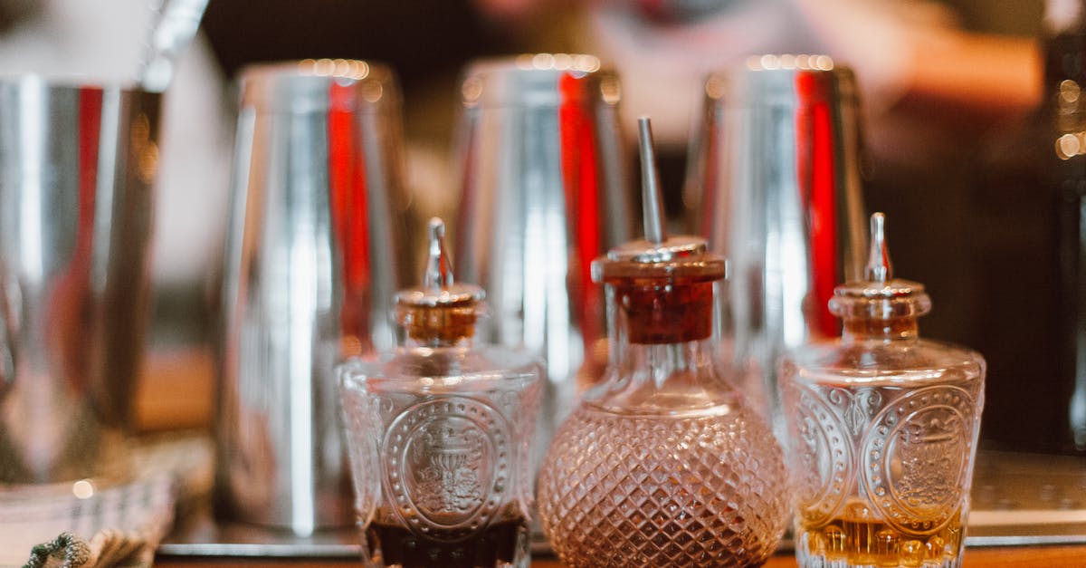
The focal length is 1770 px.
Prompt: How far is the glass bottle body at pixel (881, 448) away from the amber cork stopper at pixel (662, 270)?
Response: Approximately 8.6 cm.

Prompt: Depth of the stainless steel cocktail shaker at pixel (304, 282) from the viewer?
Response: Approximately 64.2 cm.

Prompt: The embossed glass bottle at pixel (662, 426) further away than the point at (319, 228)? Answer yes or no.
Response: No.

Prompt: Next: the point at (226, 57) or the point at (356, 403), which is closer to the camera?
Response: The point at (356, 403).

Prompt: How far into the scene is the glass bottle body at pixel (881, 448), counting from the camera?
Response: Approximately 54.0 cm.

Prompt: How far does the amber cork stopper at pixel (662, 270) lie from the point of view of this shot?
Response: Approximately 54.9 cm.

